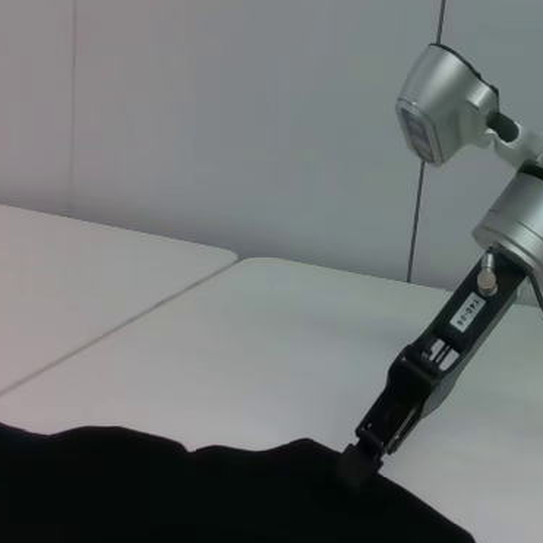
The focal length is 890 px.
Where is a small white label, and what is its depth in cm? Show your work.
Position in the image: (473, 306)
Opposite edges: (455, 328), (478, 298)
Size in the image = sqrt((478 - 455)**2 + (328 - 298)**2) = 38 px
True size ~ 1.9 cm
Depth = focal length * true size / size in the image = 890 * 1.9 / 38 = 44.5 cm
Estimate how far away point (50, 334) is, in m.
0.645
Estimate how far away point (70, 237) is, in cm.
87.5
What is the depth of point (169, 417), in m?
0.544
